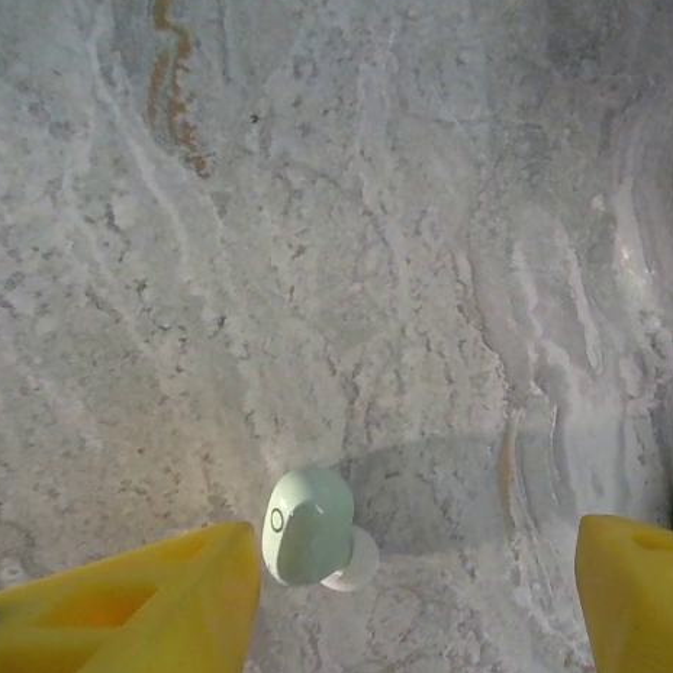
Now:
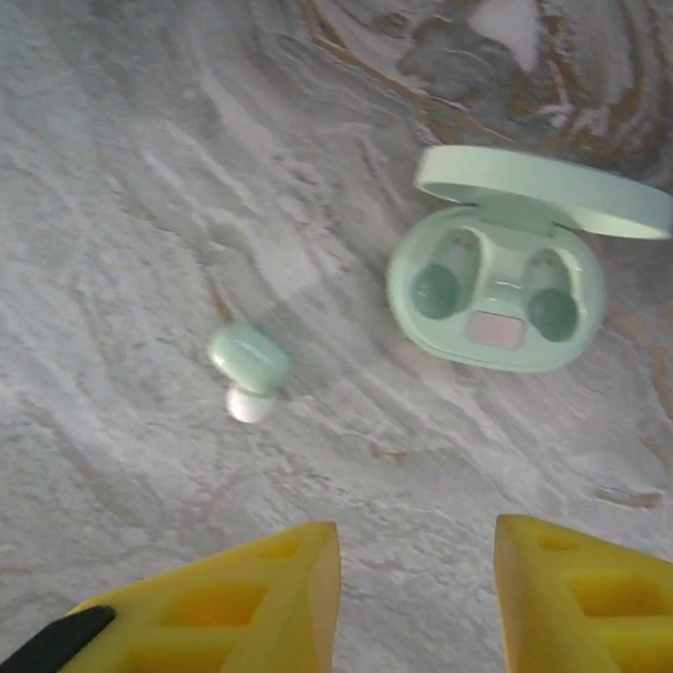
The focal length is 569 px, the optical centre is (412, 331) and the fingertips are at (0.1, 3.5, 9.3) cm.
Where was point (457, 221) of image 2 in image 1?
out of view
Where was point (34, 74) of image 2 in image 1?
[441, 94]
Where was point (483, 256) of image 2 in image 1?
out of view
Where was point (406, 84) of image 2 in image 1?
out of view
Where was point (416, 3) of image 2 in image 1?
out of view
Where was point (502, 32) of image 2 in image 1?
out of view
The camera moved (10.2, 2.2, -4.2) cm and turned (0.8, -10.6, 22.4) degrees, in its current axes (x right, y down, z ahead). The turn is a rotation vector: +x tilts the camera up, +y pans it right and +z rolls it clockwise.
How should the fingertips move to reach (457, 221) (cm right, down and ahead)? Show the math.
Match in image 1: out of view, so can't triangulate
Depth: about 14.5 cm
Right of the camera = (x - centre x) * depth / focal length = (457 - 412) * 14.5 / 569 = 1.1 cm
Down from the camera = (y - centre y) * depth / focal length = (221 - 331) * 14.5 / 569 = -2.8 cm
Offset = (right, down, depth) - fingertips = (1.1, -2.8, 14.5) - (0.1, 3.5, 9.3) = (1.0, -6.3, 5.2) cm
If I closed now, would that point be between the fingertips? no
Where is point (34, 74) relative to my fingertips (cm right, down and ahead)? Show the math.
Match in image 1: (441, 94)
Lens distortion: small
Corrected for the turn = (441, 94) rotated by (-0.8, 10.6, -22.4) degrees = (453, 87)
Shift in x = 453 - 34 = 419 px
Pixels from centre = 453 - 412 = 41 px
Depth = (focal length * move right - pixels from centre * move ahead) / shift = (569 * 10.2 - 41 * (-4.2)) / 419 = (5803.8 - (-172.2)) / 419 = 5976 / 419 = 14.3 cm
Right of the camera: about -9.7 cm
Down from the camera: about -6.5 cm
Offset = (right, down, depth) - fingertips = (-9.7, -6.5, 14.3) - (0.1, 3.5, 9.3) = (-9.8, -10.0, 5.0) cm
If I closed now, would that point be between the fingertips? no
